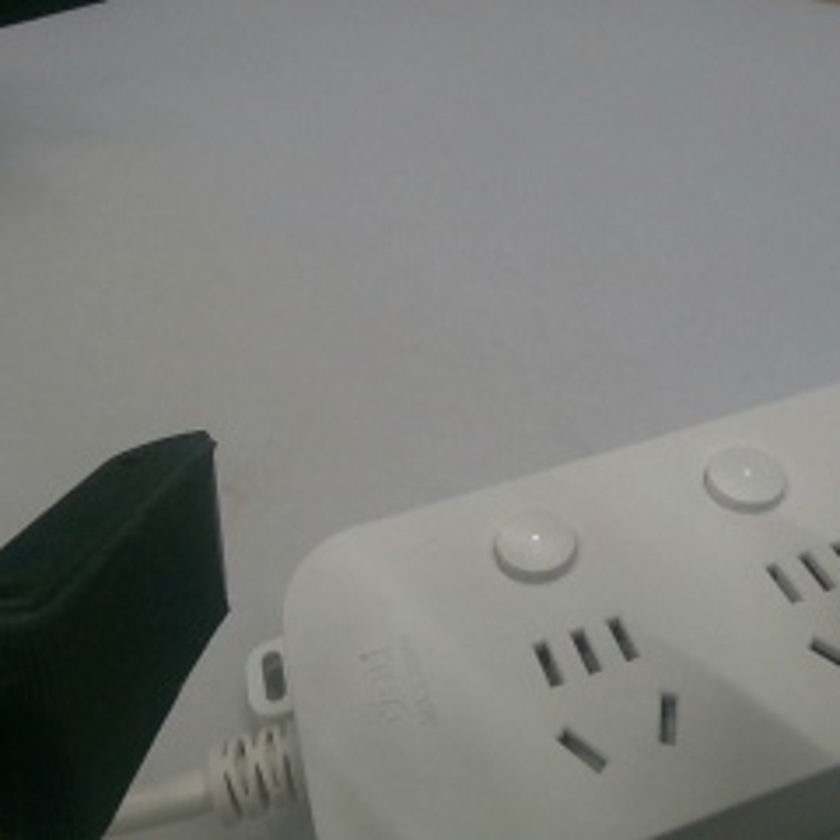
Sliding a ruler held flat across the picture from its top edge downward, which of the round button located at (743, 474) or the power strip does the ruler reach first?
the round button

Which side of the photo, top or bottom, should a crop start from so that the round button located at (743, 474) disappears before the power strip?
top

In a horizontally flipped copy of this image, which side of the round button located at (743, 474) would the power strip be on, right or left?
right

Copying the photo's arrangement of the power strip and the round button located at (743, 474) onto a shelf, which side would the round button located at (743, 474) occupy, left or right?
right

